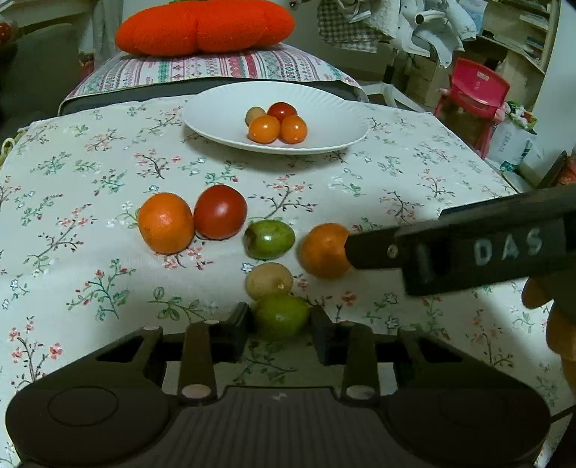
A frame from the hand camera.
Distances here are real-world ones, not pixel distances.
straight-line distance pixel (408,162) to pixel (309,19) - 178.3 cm
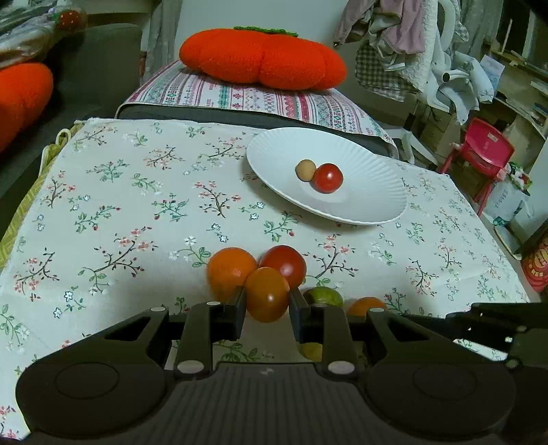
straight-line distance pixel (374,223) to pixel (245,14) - 185.2 cm
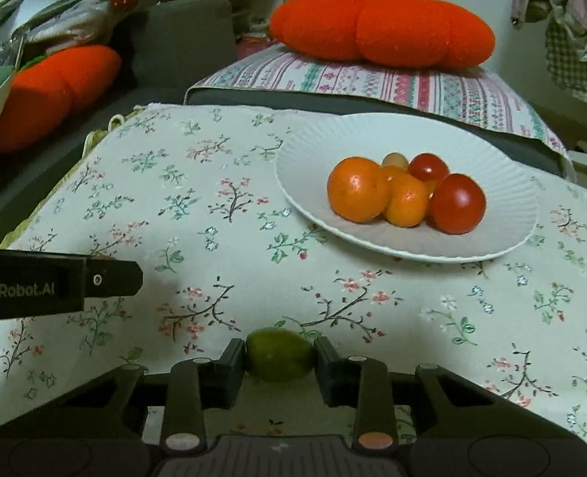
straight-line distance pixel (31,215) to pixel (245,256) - 28.1 cm
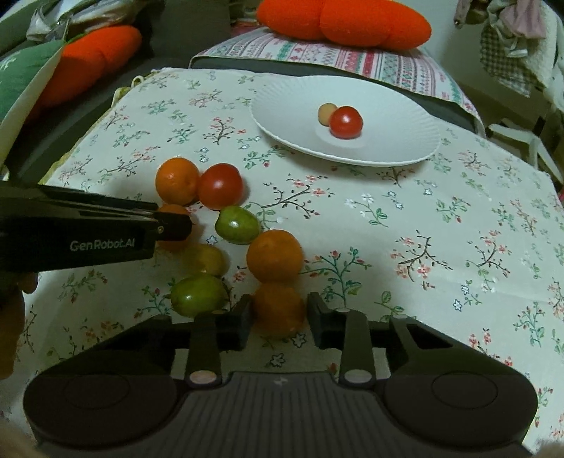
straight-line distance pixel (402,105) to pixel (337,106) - 8.9 cm
